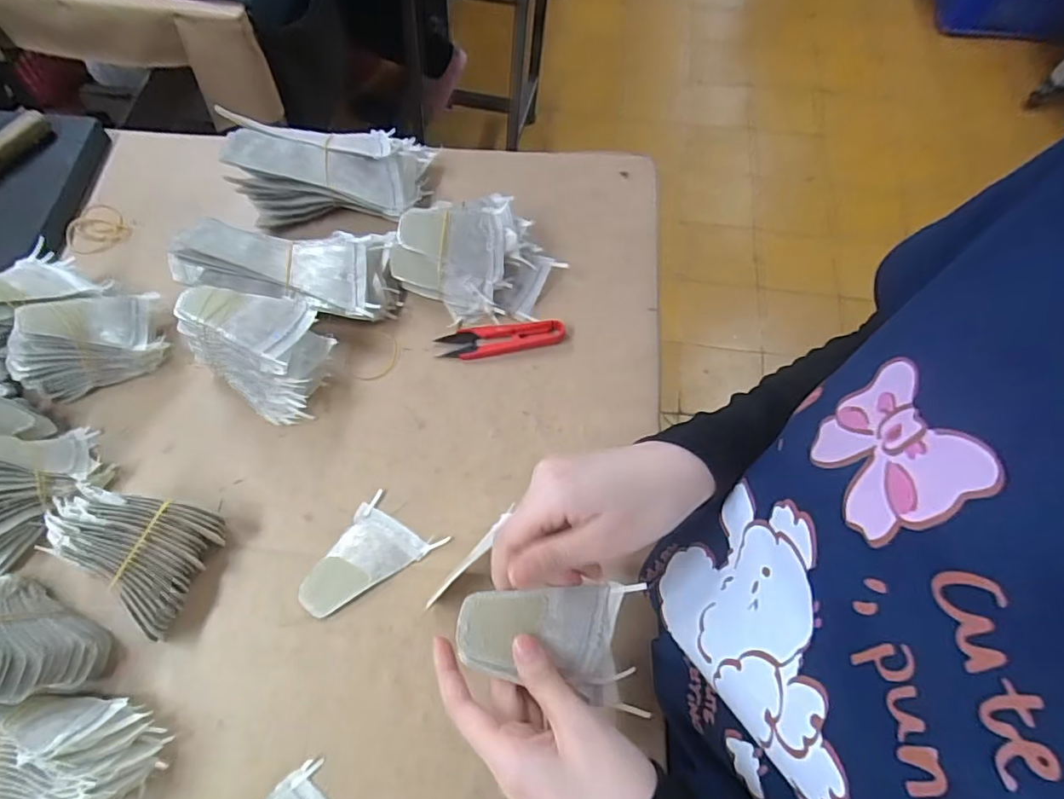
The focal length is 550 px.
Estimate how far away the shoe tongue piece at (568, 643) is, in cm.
31.8
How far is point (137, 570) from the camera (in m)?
0.383
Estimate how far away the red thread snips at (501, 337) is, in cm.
50.1
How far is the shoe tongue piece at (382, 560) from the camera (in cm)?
43.2
